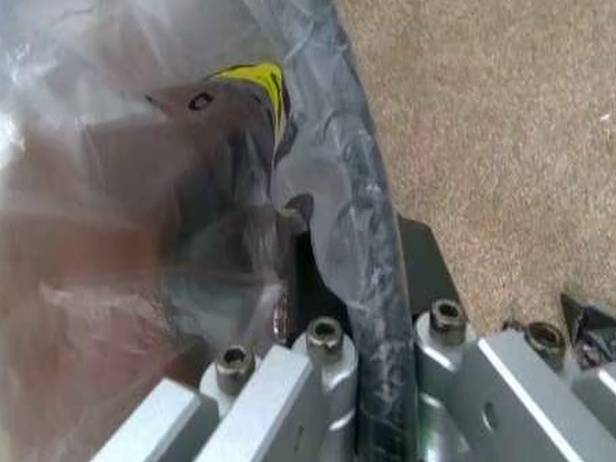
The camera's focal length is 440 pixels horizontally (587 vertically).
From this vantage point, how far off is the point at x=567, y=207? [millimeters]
358 millimetres
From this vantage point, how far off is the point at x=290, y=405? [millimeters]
73 millimetres
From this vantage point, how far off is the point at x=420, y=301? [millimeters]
102 millimetres
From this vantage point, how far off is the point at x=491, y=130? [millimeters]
390 millimetres
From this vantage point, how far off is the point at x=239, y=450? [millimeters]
65 millimetres
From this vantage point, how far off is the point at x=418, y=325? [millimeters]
95 millimetres
